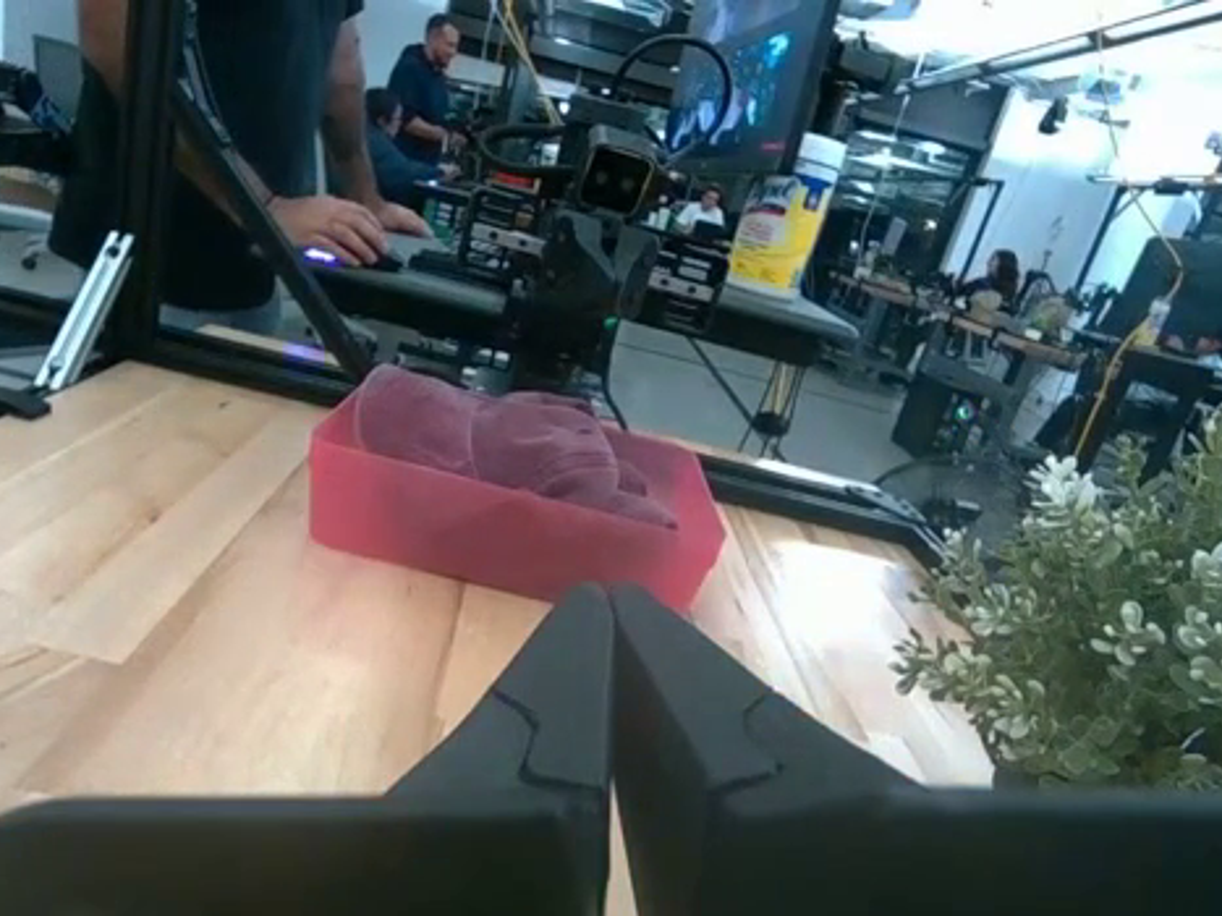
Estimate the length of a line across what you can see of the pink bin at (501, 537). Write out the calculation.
Physical size ≈ 24.9 cm
Edges: (312, 482), (722, 531)
Size in pixels = √((722 − 312)² + (531 − 482)²) = 413 px
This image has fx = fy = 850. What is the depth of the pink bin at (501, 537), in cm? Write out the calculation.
Depth = focal length × physical size ÷ size in pixels = 850 × 24.9 ÷ 413 = 51.2 cm
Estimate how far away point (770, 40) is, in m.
1.039
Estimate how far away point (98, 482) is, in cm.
52.6
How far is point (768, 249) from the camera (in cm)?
116.4
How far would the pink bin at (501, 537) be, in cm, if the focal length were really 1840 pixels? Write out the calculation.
Depth = focal length × physical size ÷ size in pixels = 1840 × 24.9 ÷ 413 = 110.9 cm
